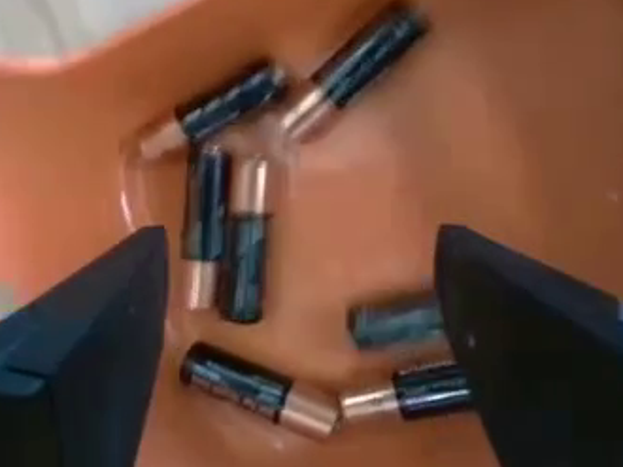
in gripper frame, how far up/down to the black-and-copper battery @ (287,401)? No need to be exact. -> 8 cm down
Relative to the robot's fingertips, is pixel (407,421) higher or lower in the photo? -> Lower
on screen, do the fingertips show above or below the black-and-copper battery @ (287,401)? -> Above
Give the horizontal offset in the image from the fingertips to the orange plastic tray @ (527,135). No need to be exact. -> 6 cm right
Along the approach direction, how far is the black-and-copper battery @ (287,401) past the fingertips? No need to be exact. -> Approx. 4 cm
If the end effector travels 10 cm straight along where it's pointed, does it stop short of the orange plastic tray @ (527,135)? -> No
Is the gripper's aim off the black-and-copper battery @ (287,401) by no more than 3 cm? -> No
